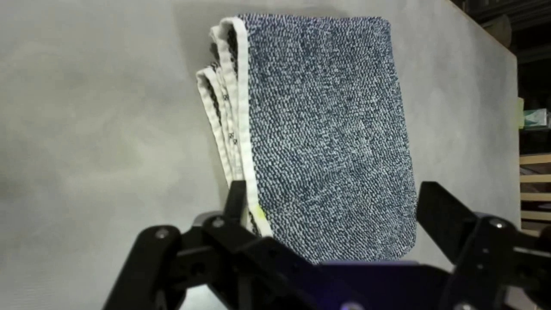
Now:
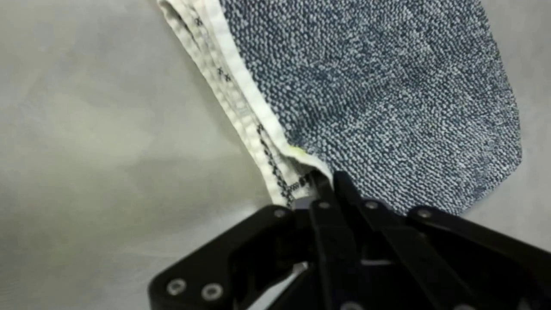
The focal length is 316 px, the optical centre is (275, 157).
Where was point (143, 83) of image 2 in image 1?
[183, 135]
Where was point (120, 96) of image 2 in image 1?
[165, 142]
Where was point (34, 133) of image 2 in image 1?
[95, 159]
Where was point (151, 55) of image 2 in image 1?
[193, 116]
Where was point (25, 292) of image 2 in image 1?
[49, 292]
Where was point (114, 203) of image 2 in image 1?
[138, 226]
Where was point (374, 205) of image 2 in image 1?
on the gripper
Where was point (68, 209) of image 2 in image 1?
[103, 225]
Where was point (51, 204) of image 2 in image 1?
[92, 219]
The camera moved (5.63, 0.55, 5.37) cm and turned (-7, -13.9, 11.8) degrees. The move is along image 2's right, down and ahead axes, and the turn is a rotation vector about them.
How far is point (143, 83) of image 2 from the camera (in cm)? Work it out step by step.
Match in image 1: (183, 135)
Lens distortion: small
With the camera's turn undone = (183, 135) rotated by (7, 13.9, -11.8) degrees = (255, 109)
Parallax in x = 255 - 143 = 112 px
Pixels from centre = 255 - 275 = -20 px
Depth = (focal length · move right - pixels from centre · move ahead) / parallax = (316 · 5.63 - (-20) · 5.37) / 112 = (1779.08 - (-107.4)) / 112 = 1886.48 / 112 = 16.8 cm
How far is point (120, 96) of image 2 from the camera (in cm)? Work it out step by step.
Match in image 1: (165, 142)
Lens distortion: small
With the camera's turn undone = (165, 142) rotated by (7, 13.9, -11.8) degrees = (240, 119)
Parallax in x = 240 - 120 = 120 px
Pixels from centre = 240 - 275 = -35 px
Depth = (focal length · move right - pixels from centre · move ahead) / parallax = (316 · 5.63 - (-35) · 5.37) / 120 = (1779.08 - (-187.95)) / 120 = 1967.03 / 120 = 16.4 cm
